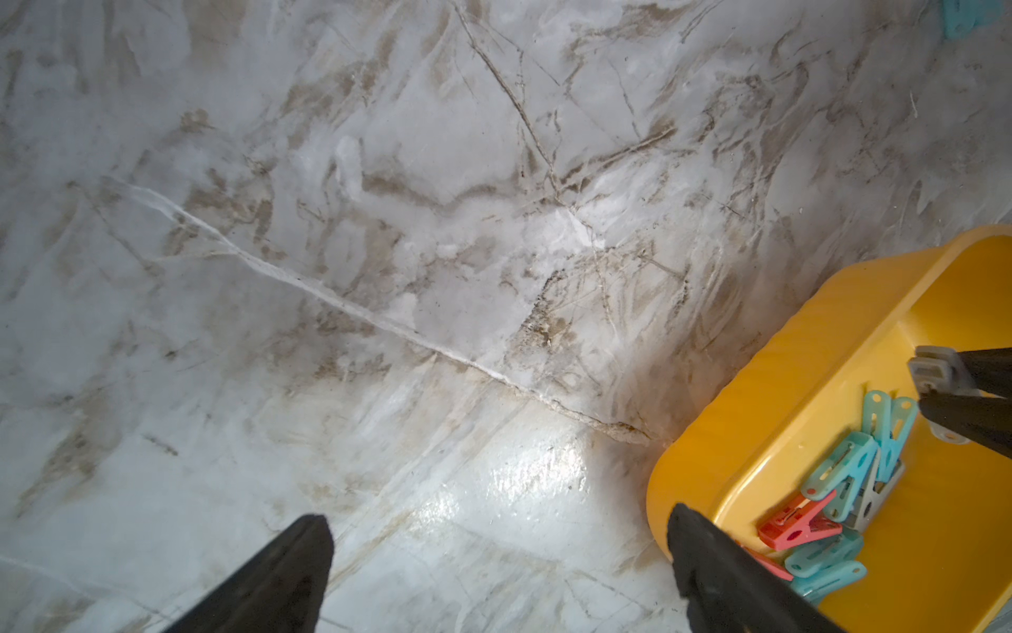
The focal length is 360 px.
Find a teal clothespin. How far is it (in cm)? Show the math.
Location: (820, 555)
Edges: (786, 569), (862, 537)
Size in pixels = √((862 − 786)² + (569 − 537)²) = 82 px
True size ≈ 5.6 cm
Depth = focal length × true size ÷ size in pixels = 360 × 5.6 ÷ 82 = 24.6 cm
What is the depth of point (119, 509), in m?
0.170
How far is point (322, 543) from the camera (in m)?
0.092
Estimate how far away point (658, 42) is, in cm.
20.1
